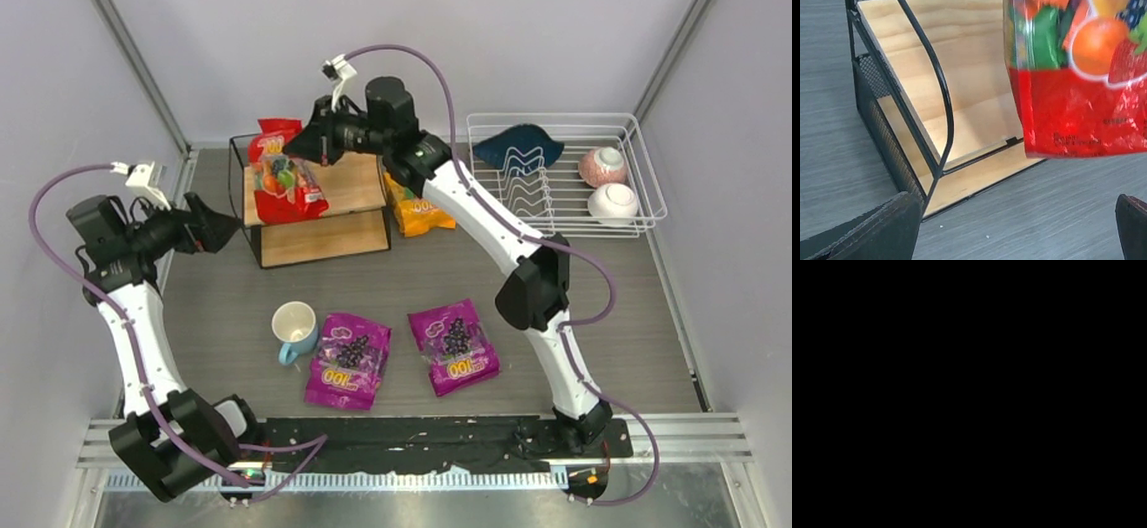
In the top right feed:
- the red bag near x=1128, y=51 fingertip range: 0.10 meters
